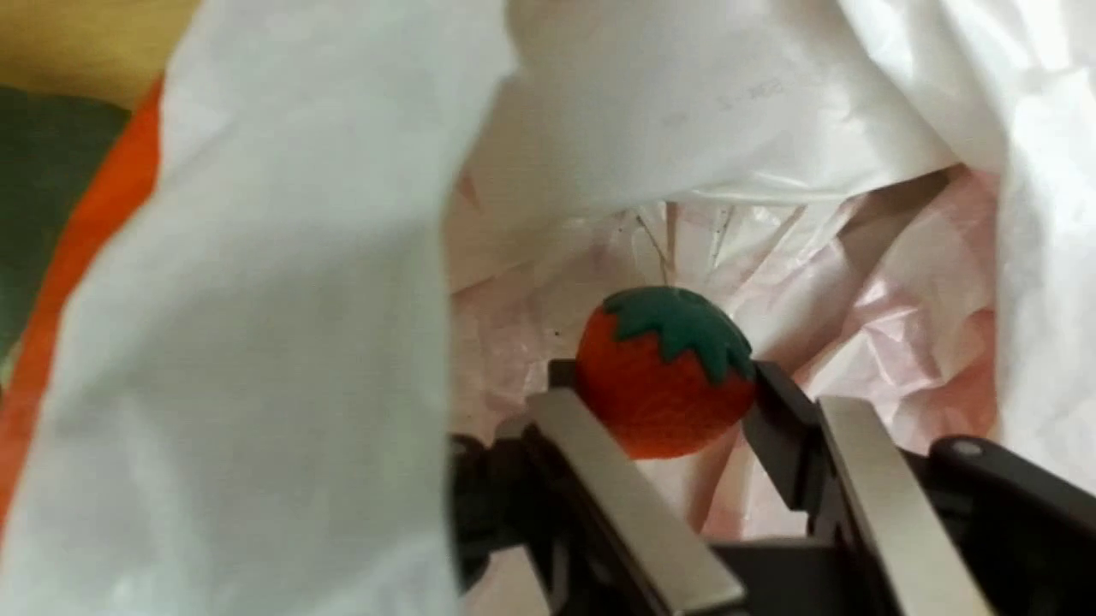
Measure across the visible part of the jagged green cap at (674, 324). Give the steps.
Physical span ~ 3.8 cm
Edge pixels: (611, 296), (750, 359)
Apparent span = sqrt((750 - 611)**2 + (359 - 296)**2) = 153 px
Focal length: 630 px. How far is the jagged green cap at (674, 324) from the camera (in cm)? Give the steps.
Depth = focal length * physical span / apparent span = 630 * 3.8 / 153 = 15.6 cm
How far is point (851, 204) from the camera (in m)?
0.203
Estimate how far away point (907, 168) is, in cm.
18.0
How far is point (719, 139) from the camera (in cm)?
16.9
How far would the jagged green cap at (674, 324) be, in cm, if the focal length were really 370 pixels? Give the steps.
Depth = focal length * physical span / apparent span = 370 * 3.8 / 153 = 9.2 cm
